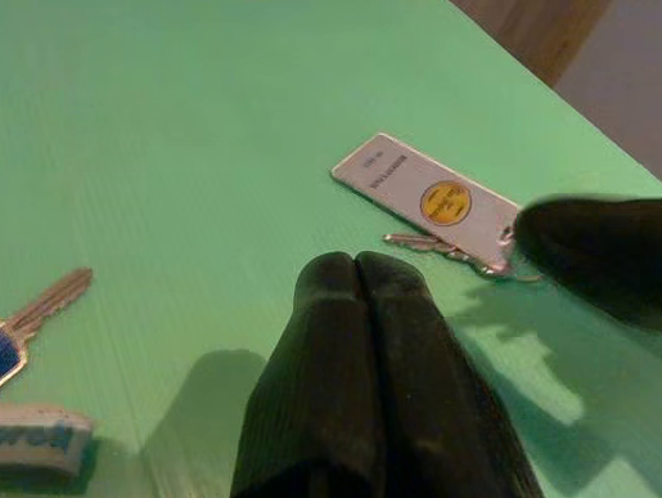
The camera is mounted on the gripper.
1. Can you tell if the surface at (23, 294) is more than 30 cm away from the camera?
no
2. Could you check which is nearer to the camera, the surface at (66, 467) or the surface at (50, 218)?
the surface at (66, 467)
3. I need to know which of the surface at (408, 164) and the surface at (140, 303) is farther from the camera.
the surface at (408, 164)
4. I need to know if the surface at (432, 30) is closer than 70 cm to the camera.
yes
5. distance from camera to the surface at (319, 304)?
about 7.5 cm
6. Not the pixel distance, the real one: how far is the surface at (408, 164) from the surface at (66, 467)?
about 17.7 cm
